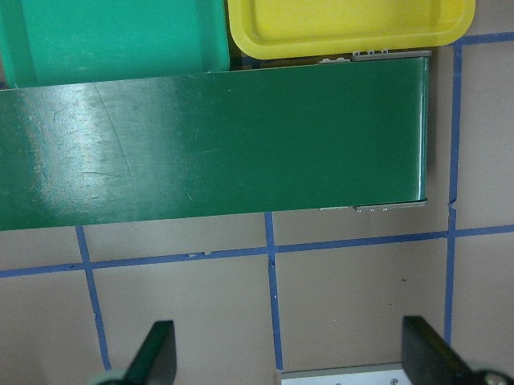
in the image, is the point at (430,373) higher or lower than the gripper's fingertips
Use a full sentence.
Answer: In the image, the point at (430,373) appears lower than the gripper's fingertips.
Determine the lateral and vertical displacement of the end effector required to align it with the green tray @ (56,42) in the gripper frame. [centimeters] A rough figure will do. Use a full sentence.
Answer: The in-plane displacement from the gripper axis to the green tray @ (56,42) amounts to 25 cm to the left and 20 cm up.
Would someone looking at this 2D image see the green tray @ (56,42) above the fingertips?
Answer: Yes.
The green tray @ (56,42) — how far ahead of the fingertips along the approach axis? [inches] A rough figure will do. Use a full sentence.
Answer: Along the gripper's pointing direction, the green tray @ (56,42) lies ahead of the fingertips by 12 in.
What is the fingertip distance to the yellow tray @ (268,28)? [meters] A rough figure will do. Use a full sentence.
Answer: Measured from the fingertips, the yellow tray @ (268,28) is 0.36 m away.
